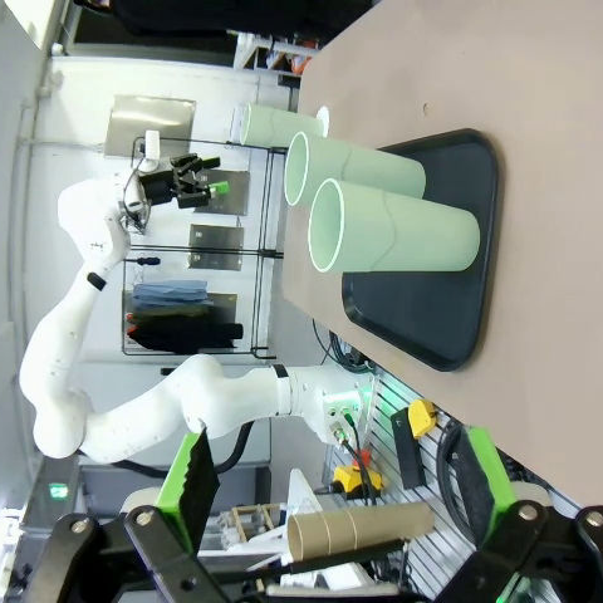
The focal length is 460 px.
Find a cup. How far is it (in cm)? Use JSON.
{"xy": [317, 157], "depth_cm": 47.0}
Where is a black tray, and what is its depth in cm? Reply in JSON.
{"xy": [426, 313], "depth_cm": 53.5}
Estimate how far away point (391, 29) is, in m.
0.61
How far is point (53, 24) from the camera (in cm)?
313.6
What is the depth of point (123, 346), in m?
4.02
